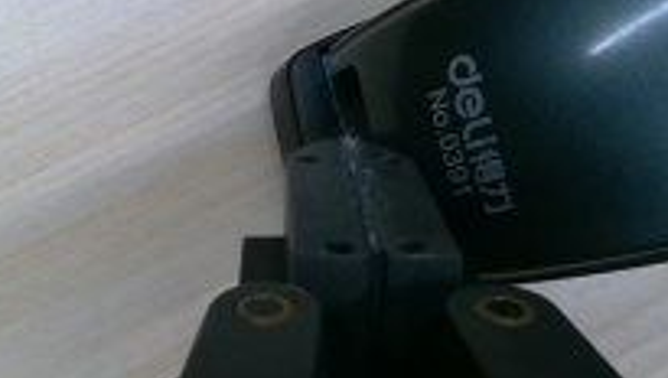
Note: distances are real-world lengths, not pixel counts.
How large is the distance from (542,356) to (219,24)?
9.2cm

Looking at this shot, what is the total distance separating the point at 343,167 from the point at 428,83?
0.017 meters

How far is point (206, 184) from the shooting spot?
13.4 centimetres

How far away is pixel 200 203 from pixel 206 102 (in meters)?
0.019

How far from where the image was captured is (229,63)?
0.445ft

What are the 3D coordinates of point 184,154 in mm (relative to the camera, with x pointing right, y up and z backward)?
(-29, 6, -134)

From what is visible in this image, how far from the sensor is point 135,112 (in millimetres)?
132

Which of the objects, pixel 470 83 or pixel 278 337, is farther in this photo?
pixel 470 83

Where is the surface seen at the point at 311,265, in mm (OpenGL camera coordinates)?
(-3, -9, -81)

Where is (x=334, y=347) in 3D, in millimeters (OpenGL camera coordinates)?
(0, -19, -83)

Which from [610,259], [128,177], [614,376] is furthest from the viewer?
[128,177]

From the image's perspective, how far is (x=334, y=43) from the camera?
4.81 inches

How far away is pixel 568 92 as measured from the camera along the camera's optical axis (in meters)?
0.087

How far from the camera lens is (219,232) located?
0.134 metres

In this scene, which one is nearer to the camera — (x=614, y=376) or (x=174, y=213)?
(x=614, y=376)

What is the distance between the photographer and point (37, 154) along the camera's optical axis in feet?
0.423

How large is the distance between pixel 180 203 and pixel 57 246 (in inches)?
0.95

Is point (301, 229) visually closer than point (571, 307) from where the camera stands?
Yes

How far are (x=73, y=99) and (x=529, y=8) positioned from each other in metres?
0.084

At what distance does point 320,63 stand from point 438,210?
0.138 ft

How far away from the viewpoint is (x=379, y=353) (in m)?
0.084

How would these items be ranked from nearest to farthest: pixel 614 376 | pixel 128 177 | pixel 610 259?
pixel 614 376
pixel 610 259
pixel 128 177

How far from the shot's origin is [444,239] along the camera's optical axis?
8.4cm
